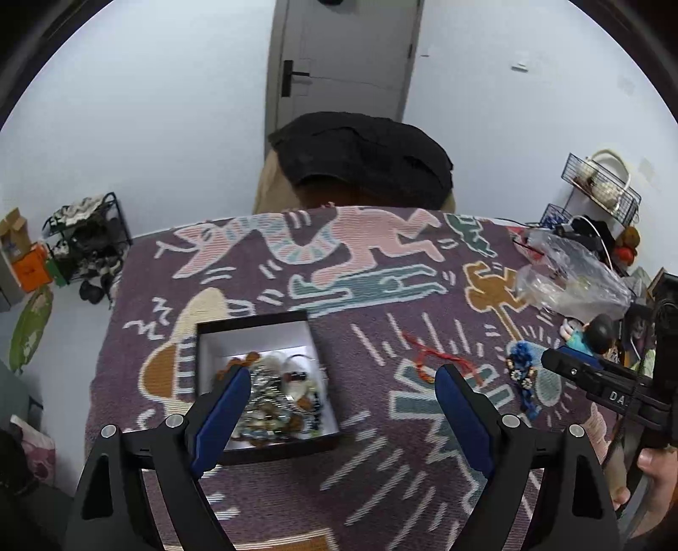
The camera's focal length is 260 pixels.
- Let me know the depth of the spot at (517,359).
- about 27 centimeters
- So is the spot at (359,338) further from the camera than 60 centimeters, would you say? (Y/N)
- N
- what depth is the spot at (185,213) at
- about 144 centimeters
